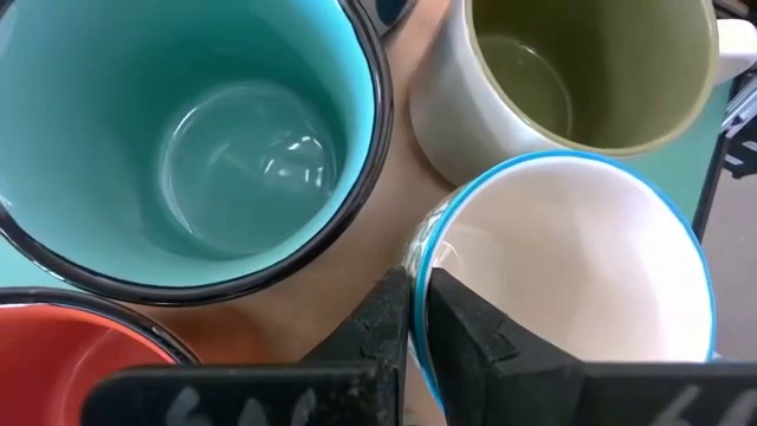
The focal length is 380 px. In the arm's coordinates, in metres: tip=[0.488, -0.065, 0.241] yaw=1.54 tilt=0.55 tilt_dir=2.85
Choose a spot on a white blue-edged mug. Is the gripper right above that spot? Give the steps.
White blue-edged mug: pixel (568, 278)
Going straight down, the gripper lands at: (375, 284)
Gap right in the image ≈ 0.063 m
Gap up in the image ≈ 0.002 m
Image right, in the arm's axes = (cos(yaw), sin(yaw)) = (cos(1.54), sin(1.54)) = (0.031, 1.000)
Image up, in the arm's axes = (-sin(yaw), cos(yaw)) = (-1.000, 0.031)
Move = gap right × image right + gap up × image up = 0.063 × (0.031, 1.000) + 0.002 × (-1.000, 0.031) = (0.000, 0.063) m
Goal = tip + move = (0.488, -0.065) + (0.000, 0.063) = (0.488, -0.002) m
Length of the move = √(0.000² + 0.063²) = 0.063 m
Lined up (within 0.02 m)? 0.063 ≥ 0.02, so no
